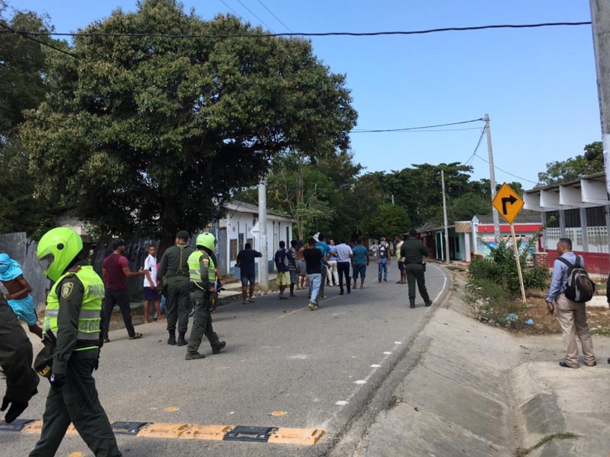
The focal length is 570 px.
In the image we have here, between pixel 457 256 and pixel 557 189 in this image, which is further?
pixel 457 256

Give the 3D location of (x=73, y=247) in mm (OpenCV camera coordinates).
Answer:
(-1732, 140, 4156)

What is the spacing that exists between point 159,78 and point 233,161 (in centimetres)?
345

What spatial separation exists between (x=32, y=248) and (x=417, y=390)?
41.0ft

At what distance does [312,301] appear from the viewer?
13675mm

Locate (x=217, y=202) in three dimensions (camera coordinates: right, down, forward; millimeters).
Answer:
(-2625, -779, 16892)

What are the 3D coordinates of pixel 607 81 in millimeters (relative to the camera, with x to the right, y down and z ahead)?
(2120, -1033, 4058)

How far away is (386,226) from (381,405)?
52910 mm

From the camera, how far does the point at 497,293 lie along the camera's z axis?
14.4m

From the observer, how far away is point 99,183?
1295 cm

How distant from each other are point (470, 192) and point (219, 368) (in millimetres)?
70250

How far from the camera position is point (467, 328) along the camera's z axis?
1130 cm

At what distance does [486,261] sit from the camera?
56.2 feet

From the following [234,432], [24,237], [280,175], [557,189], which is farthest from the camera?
[280,175]

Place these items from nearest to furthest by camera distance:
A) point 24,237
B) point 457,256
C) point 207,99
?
point 207,99 → point 24,237 → point 457,256

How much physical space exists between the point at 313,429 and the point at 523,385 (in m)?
3.91

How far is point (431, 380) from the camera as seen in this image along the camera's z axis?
690 cm

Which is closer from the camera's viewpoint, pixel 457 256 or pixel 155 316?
pixel 155 316

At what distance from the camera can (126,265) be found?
10.0 m

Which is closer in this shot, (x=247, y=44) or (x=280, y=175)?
(x=247, y=44)

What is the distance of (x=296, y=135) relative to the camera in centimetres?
1335

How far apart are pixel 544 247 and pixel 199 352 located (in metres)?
24.6

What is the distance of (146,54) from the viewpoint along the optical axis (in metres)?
13.1
